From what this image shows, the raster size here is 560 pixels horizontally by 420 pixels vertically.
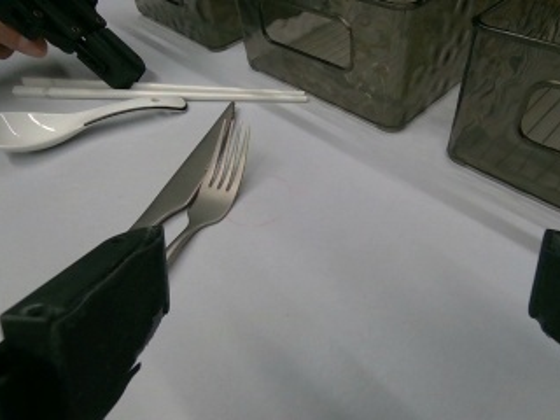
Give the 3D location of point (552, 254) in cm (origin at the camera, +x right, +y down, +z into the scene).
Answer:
(5.9, 1.0, 7.8)

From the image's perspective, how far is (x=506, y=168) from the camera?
0.19 metres

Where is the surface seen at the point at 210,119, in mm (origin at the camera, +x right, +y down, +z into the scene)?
(-47, -63, 269)

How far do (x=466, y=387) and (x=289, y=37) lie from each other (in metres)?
0.28

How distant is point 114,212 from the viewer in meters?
0.22

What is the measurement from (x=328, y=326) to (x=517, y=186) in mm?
124

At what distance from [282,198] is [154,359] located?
99 millimetres

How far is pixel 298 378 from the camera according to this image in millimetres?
143

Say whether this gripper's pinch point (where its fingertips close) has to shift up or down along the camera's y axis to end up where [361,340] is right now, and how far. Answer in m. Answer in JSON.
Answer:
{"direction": "down", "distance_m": 0.045}

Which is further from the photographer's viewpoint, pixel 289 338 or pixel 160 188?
pixel 160 188

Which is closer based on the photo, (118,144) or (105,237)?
(105,237)

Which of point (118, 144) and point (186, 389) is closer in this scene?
point (186, 389)

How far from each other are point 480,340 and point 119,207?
0.634 ft

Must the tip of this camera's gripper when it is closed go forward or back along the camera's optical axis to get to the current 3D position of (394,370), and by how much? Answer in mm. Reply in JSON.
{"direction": "forward", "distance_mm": 28}

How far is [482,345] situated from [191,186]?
16.4cm

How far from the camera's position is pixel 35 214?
0.748 ft

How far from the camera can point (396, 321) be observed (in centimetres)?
15.2

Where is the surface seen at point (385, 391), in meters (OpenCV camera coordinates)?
(0.039, 0.066, 0.135)

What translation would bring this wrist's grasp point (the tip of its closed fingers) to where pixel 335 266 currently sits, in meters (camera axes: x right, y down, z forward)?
(0.008, 0.020, 0.063)

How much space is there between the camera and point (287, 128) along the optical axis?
0.822ft

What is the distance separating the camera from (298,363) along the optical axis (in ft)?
0.48

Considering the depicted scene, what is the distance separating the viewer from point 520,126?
172 millimetres

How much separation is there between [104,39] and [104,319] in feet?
0.98

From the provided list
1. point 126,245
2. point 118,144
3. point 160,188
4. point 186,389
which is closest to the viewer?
point 126,245

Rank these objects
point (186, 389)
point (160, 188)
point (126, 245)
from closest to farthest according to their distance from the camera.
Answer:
1. point (126, 245)
2. point (186, 389)
3. point (160, 188)

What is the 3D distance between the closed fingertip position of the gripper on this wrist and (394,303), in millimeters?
64

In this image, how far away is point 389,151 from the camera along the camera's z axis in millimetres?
222
